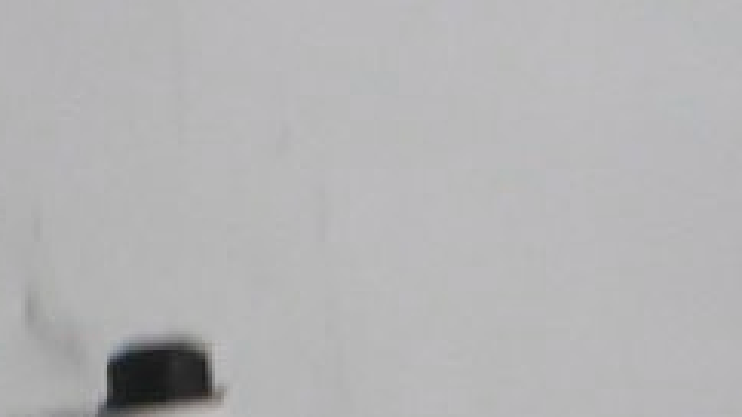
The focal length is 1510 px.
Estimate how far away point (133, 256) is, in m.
0.205
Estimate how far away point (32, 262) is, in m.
0.198
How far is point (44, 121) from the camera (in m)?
0.198
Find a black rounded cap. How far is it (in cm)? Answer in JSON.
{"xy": [151, 372], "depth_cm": 19.2}
